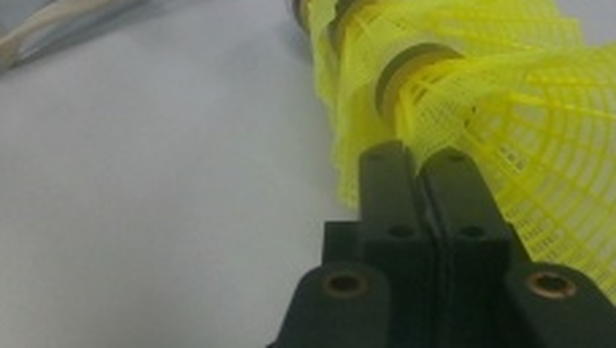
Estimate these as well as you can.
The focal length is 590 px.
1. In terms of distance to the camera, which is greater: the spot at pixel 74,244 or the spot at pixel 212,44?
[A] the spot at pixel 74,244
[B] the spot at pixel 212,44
[B]
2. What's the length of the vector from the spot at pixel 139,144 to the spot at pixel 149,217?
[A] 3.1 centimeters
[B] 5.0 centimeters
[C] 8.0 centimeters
[A]
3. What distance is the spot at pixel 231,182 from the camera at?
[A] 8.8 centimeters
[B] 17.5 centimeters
[B]
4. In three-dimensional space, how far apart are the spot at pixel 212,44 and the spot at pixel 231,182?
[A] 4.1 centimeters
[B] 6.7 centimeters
[B]
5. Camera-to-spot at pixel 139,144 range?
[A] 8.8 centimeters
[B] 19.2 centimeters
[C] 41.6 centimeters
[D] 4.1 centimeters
[B]
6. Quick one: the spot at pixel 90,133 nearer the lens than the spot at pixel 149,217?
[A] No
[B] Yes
[A]
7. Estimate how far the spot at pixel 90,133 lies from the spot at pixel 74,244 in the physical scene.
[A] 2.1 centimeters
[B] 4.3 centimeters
[B]
